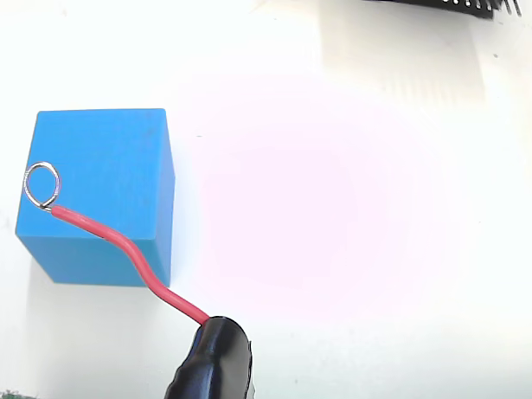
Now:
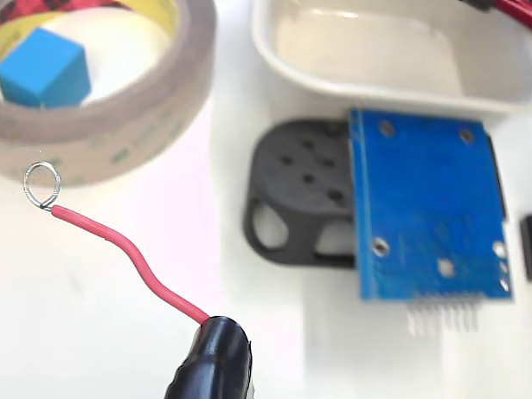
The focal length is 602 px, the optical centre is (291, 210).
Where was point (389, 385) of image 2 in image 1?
[415, 108]
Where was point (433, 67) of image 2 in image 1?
out of view
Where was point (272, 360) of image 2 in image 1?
[278, 68]
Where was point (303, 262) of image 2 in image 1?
out of view
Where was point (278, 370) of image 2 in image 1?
[284, 77]
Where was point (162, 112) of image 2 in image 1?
out of view
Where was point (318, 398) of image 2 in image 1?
[331, 109]
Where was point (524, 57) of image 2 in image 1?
out of view
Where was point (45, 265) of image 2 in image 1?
out of view
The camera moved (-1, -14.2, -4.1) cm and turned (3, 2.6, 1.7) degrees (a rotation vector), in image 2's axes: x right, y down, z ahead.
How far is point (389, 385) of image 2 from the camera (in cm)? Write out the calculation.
Match in image 1: (415, 108)
Lens distortion: too large to triangulate
Depth by eye ~ 33.8 cm
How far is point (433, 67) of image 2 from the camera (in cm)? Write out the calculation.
Match in image 1: out of view, so can't triangulate
Depth by eye ~ 45.8 cm
